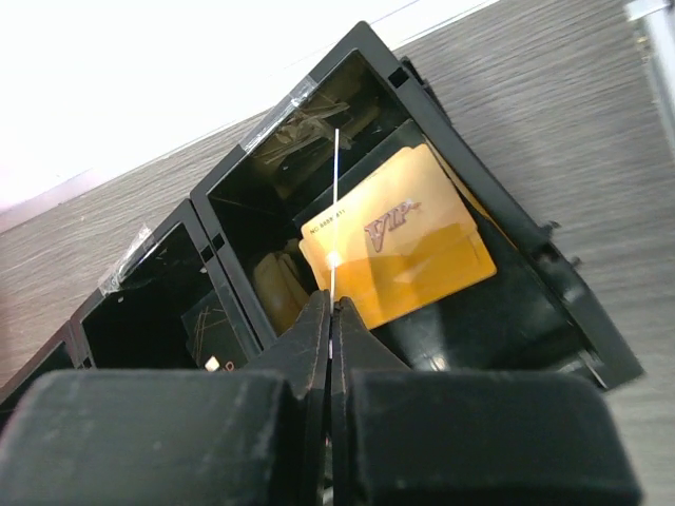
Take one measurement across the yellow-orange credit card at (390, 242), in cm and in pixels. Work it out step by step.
Actual span ≈ 7.2 cm
Endpoints: (361, 183), (422, 305)
Span in the image = √((422 − 361)² + (305 − 183)²) = 136 px
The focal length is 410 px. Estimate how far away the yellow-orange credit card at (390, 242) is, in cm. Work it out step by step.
Depth = focal length × actual span / span in the image = 410 × 7.2 / 136 = 21.7 cm
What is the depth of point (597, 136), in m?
0.198
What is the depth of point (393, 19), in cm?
25.3
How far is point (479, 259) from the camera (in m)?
0.192
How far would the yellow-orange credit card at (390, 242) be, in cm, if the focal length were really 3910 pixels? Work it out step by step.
Depth = focal length × actual span / span in the image = 3910 × 7.2 / 136 = 207.0 cm
